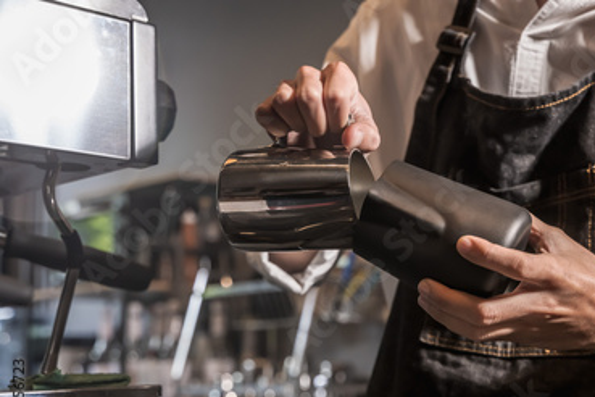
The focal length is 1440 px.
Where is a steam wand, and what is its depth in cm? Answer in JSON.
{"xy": [71, 263], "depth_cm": 99.8}
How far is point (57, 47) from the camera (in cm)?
93.8
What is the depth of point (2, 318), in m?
1.008
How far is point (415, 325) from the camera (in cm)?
121.8
